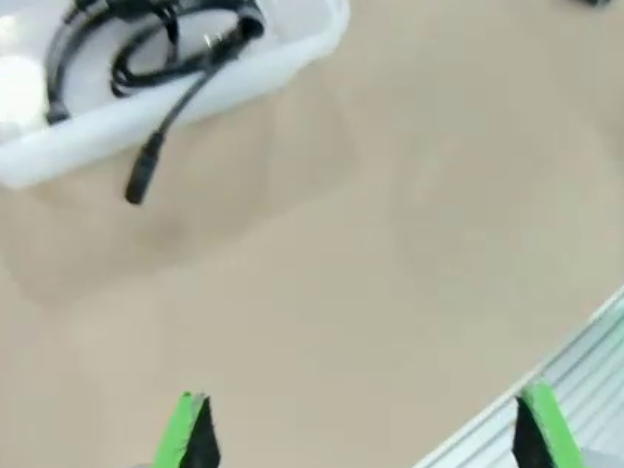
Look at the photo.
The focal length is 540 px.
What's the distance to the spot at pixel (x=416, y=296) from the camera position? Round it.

51 cm.

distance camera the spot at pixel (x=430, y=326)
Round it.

50 cm.

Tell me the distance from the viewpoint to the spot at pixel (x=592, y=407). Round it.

72 cm.

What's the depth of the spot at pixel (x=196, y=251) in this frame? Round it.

46 cm.

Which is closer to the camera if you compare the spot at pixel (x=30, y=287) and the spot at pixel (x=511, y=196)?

The spot at pixel (x=30, y=287).

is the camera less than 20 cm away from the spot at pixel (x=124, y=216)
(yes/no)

No.

